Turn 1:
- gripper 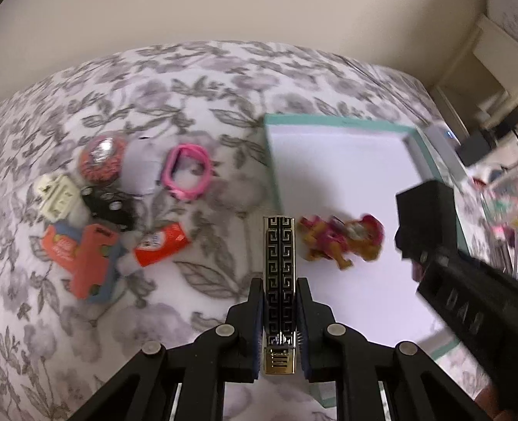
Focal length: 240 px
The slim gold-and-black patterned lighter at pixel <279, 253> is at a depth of 10.7 centimetres.
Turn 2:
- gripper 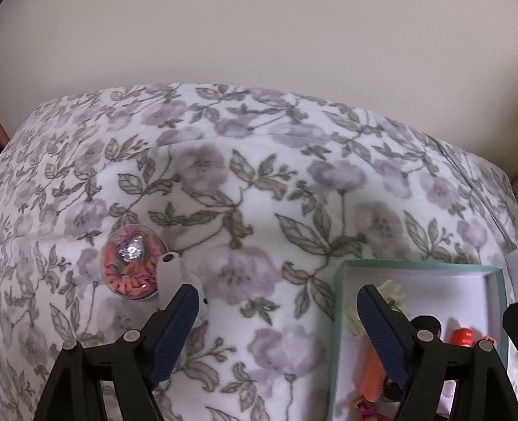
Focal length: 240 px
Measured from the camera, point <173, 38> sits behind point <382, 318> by 23.4 centimetres.
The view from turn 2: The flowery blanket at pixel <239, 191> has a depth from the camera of 25.2 centimetres.
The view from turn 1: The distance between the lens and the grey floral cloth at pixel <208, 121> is 27.8 centimetres.
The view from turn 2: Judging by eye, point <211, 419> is 14.1 centimetres from the camera.
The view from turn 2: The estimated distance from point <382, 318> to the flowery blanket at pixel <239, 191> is 19.7 centimetres.
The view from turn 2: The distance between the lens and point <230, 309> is 19.3 centimetres.
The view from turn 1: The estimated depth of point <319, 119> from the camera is 26.4 centimetres.
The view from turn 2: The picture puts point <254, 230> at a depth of 23.0 centimetres.
